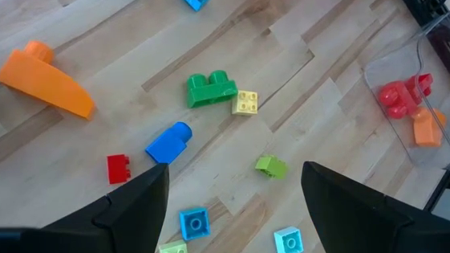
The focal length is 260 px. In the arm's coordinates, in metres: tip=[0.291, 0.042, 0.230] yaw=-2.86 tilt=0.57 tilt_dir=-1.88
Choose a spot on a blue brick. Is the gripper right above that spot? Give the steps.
Blue brick: pixel (169, 143)
Where the gripper would land: (160, 163)
Error right in the image ≈ 0.007 m
Error up in the image ≈ 0.024 m
Image right, in the arm's axes = (cos(yaw), sin(yaw)) = (cos(-2.86), sin(-2.86)) = (-0.961, -0.278)
Image up, in the arm's axes = (-sin(yaw), cos(yaw)) = (0.278, -0.961)
Move = error right × image right + error up × image up = 0.007 × (-0.961, -0.278) + 0.024 × (0.278, -0.961) = (0.000, -0.025) m
Goal = tip + move = (0.291, 0.042) + (0.000, -0.025) = (0.291, 0.017) m
Length of the move = √(0.000² + (-0.025)²) = 0.025 m
Lined up (within 0.02 m)? 0.025 ≥ 0.02, so no
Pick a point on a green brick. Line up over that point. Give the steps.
Green brick: pixel (212, 88)
Where the gripper would land: (160, 163)
Error right in the image ≈ 0.061 m
Error up in the image ≈ 0.096 m
Image right, in the arm's axes = (cos(yaw), sin(yaw)) = (cos(-2.86), sin(-2.86)) = (-0.961, -0.278)
Image up, in the arm's axes = (-sin(yaw), cos(yaw)) = (0.278, -0.961)
Move = error right × image right + error up × image up = 0.061 × (-0.961, -0.278) + 0.096 × (0.278, -0.961) = (-0.032, -0.109) m
Goal = tip + move = (0.291, 0.042) + (-0.032, -0.109) = (0.259, -0.067) m
Length of the move = √((-0.032)² + (-0.109)²) = 0.114 m
Already lined up (within 0.02 m)? 0.114 ≥ 0.02, so no
